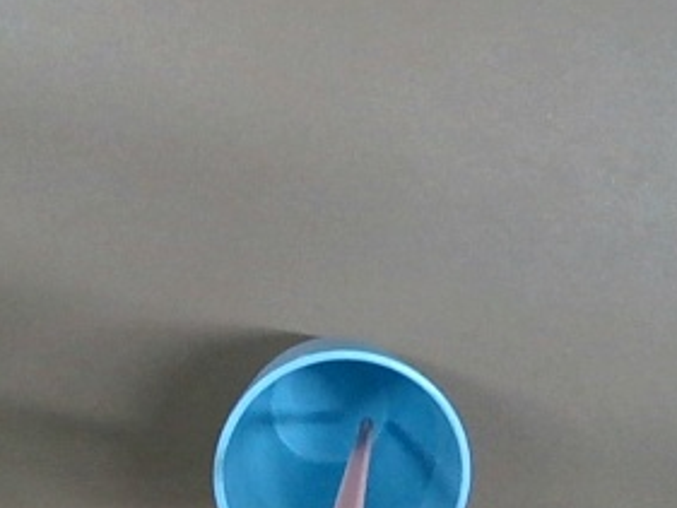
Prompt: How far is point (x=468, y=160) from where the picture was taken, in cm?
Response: Approximately 38.4 cm.

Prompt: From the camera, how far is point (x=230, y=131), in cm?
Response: 37.8 cm, roughly.

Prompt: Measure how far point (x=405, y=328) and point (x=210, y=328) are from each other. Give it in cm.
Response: Close to 8.0 cm.

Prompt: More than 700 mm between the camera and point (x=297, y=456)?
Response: No.

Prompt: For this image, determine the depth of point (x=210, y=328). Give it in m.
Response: Roughly 0.381 m.

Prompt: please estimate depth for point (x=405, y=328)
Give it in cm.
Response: Approximately 38.6 cm.

